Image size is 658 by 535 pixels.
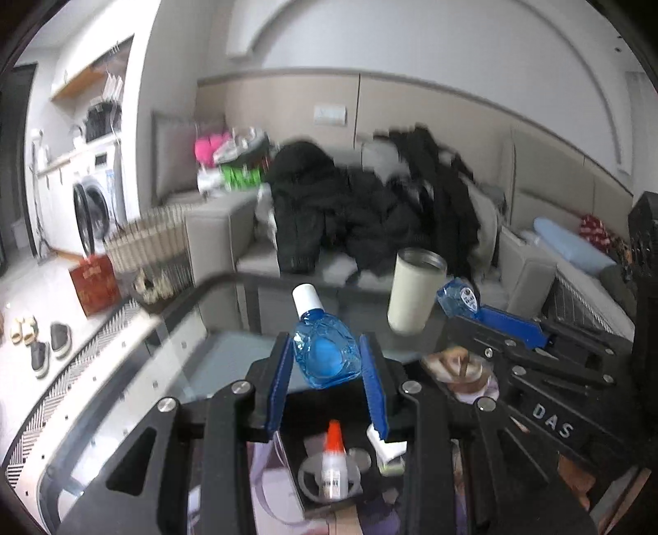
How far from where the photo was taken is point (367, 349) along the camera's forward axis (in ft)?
0.340

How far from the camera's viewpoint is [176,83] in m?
0.939

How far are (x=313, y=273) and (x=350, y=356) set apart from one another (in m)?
0.651

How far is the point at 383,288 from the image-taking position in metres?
0.749

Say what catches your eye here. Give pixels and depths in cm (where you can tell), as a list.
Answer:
- cream steel-rimmed tumbler (413,290): 37.2 cm
- small blue eye-drop bottle (324,350): 12.1 cm
- wicker basket (151,238): 82.0 cm
- small white glue bottle (332,465): 17.4 cm
- glass table (123,390)
- grey sofa (263,255): 85.4 cm

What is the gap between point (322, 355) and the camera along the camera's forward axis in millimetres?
120

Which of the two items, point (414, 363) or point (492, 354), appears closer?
point (492, 354)

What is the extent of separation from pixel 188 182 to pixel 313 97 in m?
0.831

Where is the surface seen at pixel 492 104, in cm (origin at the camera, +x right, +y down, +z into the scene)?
(96.9, -99.8, 99.5)

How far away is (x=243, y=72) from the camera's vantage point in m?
1.103

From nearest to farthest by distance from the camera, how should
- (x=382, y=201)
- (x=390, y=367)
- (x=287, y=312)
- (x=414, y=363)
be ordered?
1. (x=390, y=367)
2. (x=414, y=363)
3. (x=287, y=312)
4. (x=382, y=201)

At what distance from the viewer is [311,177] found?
1.001 metres

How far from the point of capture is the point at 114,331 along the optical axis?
2.712ft

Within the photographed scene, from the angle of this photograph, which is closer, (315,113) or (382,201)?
(382,201)

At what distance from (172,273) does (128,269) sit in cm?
21.1

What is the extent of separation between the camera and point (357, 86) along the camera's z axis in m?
1.096

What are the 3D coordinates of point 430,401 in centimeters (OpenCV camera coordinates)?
(3.3, 4.0, 6.8)

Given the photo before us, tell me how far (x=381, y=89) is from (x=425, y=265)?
4.014 ft
